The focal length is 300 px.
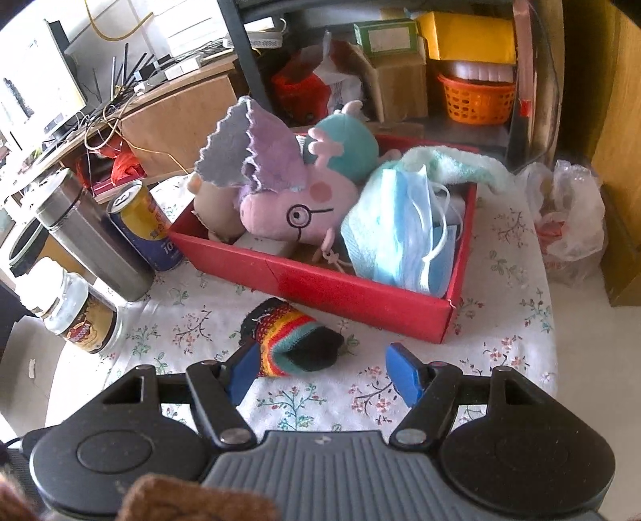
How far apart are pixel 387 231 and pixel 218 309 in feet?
0.626

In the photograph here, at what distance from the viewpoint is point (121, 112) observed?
0.568 m

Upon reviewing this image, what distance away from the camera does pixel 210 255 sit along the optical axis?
0.896ft

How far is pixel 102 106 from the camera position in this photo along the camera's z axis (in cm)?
70.3

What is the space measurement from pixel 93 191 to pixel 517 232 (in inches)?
49.56

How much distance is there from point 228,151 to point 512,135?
582mm

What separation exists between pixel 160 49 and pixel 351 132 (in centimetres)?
102.4

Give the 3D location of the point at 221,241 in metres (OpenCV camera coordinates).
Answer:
(-0.110, -0.040, 0.312)

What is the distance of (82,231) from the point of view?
235 millimetres

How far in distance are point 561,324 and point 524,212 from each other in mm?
325

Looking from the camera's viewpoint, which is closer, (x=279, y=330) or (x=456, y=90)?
(x=279, y=330)

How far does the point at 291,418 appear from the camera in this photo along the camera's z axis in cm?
22.2

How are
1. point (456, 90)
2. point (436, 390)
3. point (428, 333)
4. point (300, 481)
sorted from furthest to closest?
point (456, 90) > point (428, 333) > point (436, 390) > point (300, 481)

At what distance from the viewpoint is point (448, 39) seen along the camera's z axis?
1.321ft

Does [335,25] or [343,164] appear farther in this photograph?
[335,25]

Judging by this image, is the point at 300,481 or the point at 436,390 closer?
the point at 300,481

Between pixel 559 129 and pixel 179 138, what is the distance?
3.090 feet

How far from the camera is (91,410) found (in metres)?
0.051

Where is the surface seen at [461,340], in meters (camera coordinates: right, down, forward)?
(0.114, 0.051, 0.223)

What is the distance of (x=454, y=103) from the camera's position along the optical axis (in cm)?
56.5

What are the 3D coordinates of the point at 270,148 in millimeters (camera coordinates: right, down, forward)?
(-42, -104, 220)

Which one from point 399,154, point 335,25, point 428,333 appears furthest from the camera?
point 335,25

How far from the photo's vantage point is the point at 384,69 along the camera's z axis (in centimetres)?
52.0
